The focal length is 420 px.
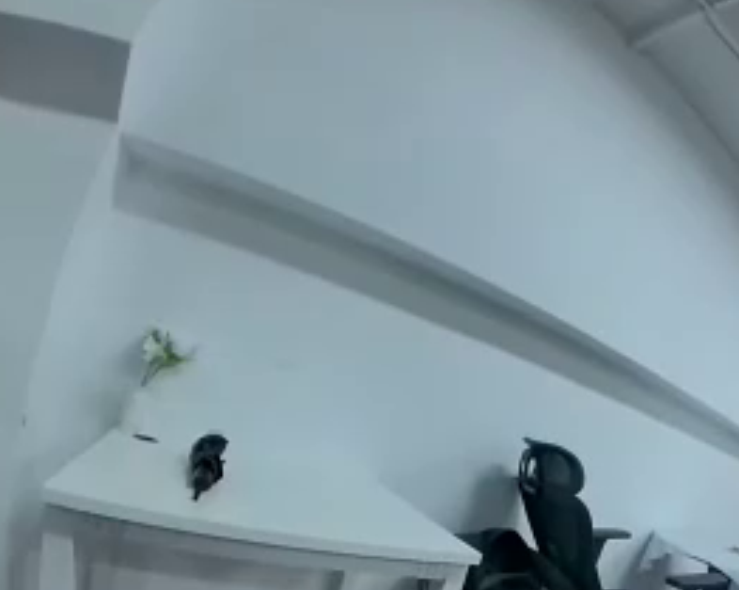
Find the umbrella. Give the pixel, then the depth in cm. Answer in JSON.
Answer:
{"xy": [207, 464], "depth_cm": 76.2}

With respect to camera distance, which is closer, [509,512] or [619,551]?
[509,512]

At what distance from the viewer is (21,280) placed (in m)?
0.864

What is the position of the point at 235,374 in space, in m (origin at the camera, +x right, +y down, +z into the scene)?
(-0.382, 0.213, 1.176)

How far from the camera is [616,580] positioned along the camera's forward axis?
1.576 metres

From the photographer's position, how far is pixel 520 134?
1490mm

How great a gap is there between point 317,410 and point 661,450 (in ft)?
5.931

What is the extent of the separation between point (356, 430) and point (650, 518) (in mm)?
1706

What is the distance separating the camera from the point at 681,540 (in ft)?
5.490

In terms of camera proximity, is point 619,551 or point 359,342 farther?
point 619,551

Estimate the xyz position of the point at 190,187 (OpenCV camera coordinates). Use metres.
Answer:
(-0.511, -0.320, 1.223)

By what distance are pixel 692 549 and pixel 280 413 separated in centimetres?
217.7

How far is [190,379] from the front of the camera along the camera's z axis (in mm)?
1130

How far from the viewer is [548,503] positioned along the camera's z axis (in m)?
1.127

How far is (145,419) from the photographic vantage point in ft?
3.357

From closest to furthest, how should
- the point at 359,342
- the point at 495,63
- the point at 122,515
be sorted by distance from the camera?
the point at 122,515
the point at 359,342
the point at 495,63

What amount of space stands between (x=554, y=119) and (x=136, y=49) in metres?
1.392

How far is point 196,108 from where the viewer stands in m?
1.101
